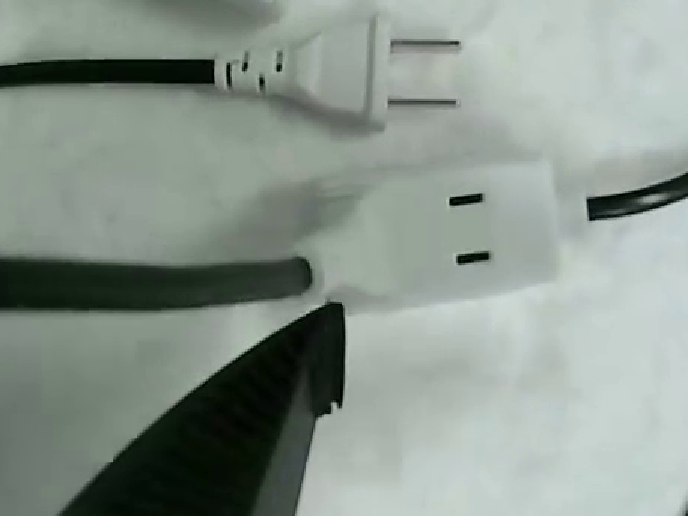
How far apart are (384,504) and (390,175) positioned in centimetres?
7.8

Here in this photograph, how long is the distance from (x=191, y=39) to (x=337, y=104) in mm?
37

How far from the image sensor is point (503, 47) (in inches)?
6.03

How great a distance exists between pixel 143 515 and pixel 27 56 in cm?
11.7

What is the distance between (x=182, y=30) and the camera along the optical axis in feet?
0.512

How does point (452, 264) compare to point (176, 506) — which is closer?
point (176, 506)

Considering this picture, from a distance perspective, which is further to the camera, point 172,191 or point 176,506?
point 172,191

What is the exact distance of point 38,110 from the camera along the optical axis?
0.159 metres

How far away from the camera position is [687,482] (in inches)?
6.31

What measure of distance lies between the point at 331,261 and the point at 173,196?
40 mm

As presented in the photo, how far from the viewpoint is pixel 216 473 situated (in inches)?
3.61

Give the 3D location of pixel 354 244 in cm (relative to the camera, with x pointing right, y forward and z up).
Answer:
(0.2, 15.5, 0.3)

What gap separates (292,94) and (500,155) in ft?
0.162

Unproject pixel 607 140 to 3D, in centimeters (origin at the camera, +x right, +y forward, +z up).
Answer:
(6.0, 15.4, 2.7)

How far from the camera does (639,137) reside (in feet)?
0.504

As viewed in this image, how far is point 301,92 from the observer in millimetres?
153

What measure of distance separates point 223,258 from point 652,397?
10.5cm

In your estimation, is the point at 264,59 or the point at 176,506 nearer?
the point at 176,506

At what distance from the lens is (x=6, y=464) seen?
0.166m

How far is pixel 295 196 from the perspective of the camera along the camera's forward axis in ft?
0.518

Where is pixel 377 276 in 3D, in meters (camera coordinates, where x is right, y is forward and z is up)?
(0.008, 0.156, -0.004)
